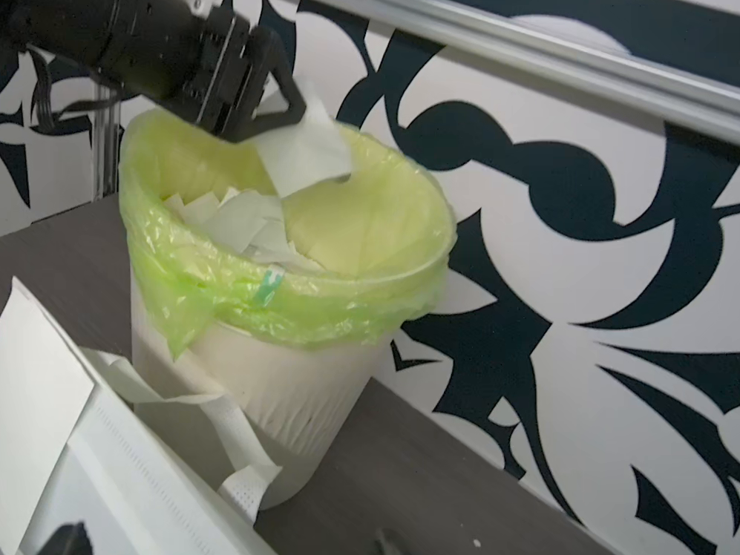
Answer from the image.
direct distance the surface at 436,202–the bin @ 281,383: 20.2 cm
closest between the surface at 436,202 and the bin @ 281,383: the bin @ 281,383
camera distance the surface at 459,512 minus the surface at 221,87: 30.7 cm
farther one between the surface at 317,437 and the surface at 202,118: the surface at 317,437
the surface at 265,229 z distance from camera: 49.9 cm
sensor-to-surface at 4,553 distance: 25.2 cm
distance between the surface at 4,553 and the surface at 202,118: 26.8 cm
